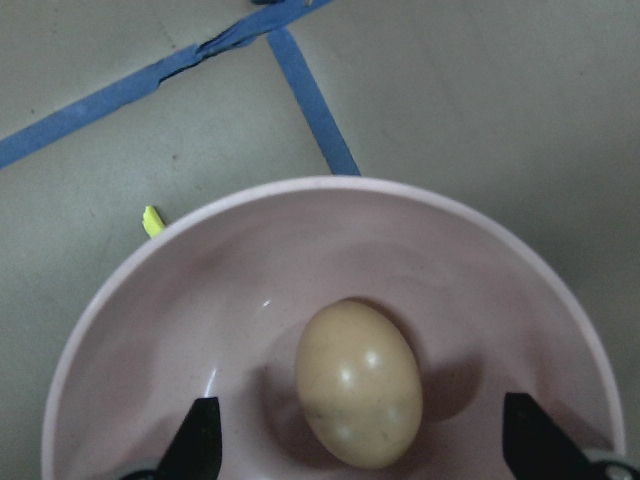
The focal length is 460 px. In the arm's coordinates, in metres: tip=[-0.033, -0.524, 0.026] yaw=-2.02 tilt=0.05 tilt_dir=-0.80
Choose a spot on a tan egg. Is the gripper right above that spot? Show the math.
Tan egg: pixel (358, 383)
Where the gripper would land: (358, 407)
Gap right in the picture: about -0.001 m
Gap up in the picture: about 0.011 m
Picture right, in the arm's axes = (cos(yaw), sin(yaw)) = (cos(-2.02), sin(-2.02)) = (-0.434, -0.901)
Picture up, in the arm's axes = (-sin(yaw), cos(yaw)) = (0.901, -0.434)
Move = gap right * picture right + gap up * picture up = -0.001 * (-0.434, -0.901) + 0.011 * (0.901, -0.434) = (0.010, -0.004) m
Target = tip + move = (-0.033, -0.524) + (0.010, -0.004) = (-0.023, -0.528) m
Distance to move = sqrt(0.010^2 + (-0.004)^2) = 0.011 m
Lined up (within 0.02 m)? 0.011 < 0.02, so yes
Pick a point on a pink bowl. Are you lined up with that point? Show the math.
Pink bowl: pixel (179, 300)
Where the gripper would land: (358, 407)
Gap right in the picture: about -0.061 m
Gap up in the picture: about 0.038 m
Picture right, in the arm's axes = (cos(yaw), sin(yaw)) = (cos(-2.02), sin(-2.02)) = (-0.434, -0.901)
Picture up, in the arm's axes = (-sin(yaw), cos(yaw)) = (0.901, -0.434)
Move = gap right * picture right + gap up * picture up = -0.061 * (-0.434, -0.901) + 0.038 * (0.901, -0.434) = (0.061, 0.038) m
Target = tip + move = (-0.033, -0.524) + (0.061, 0.038) = (0.028, -0.486) m
Distance to move = sqrt(0.061^2 + 0.038^2) = 0.072 m
Lined up (within 0.02 m)? 0.072 >= 0.02, so no
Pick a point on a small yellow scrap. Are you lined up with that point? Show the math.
Small yellow scrap: pixel (150, 221)
Where the gripper would land: (358, 407)
Gap right in the picture: about -0.080 m
Gap up in the picture: about 0.065 m
Picture right, in the arm's axes = (cos(yaw), sin(yaw)) = (cos(-2.02), sin(-2.02)) = (-0.434, -0.901)
Picture up, in the arm's axes = (-sin(yaw), cos(yaw)) = (0.901, -0.434)
Move = gap right * picture right + gap up * picture up = -0.080 * (-0.434, -0.901) + 0.065 * (0.901, -0.434) = (0.093, 0.044) m
Target = tip + move = (-0.033, -0.524) + (0.093, 0.044) = (0.060, -0.480) m
Distance to move = sqrt(0.093^2 + 0.044^2) = 0.103 m
Lined up (within 0.02 m)? 0.103 >= 0.02, so no
